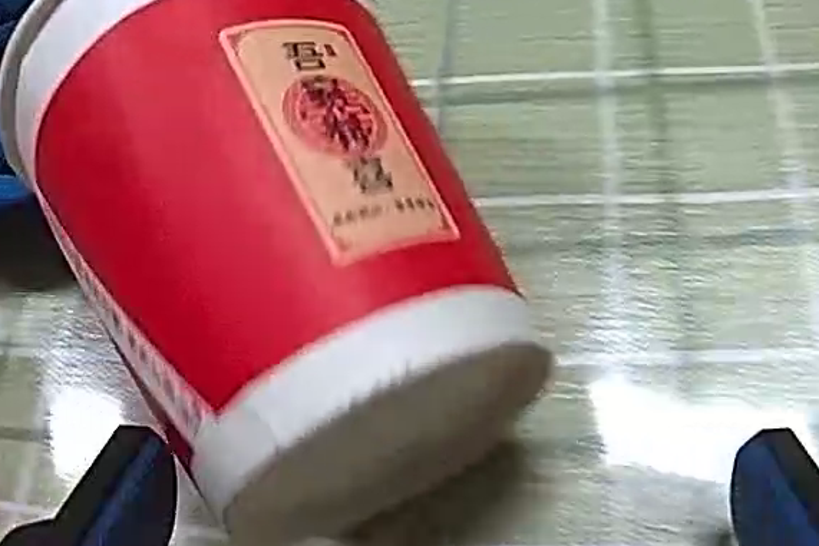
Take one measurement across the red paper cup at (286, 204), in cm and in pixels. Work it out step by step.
Physical size ≈ 5.4 cm
Edges: (91, 304), (434, 129)
Size in pixels = √((434 - 91)² + (304 - 129)²) = 385 px
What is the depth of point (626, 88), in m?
0.19
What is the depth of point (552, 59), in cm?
19.4
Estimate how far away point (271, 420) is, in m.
0.10
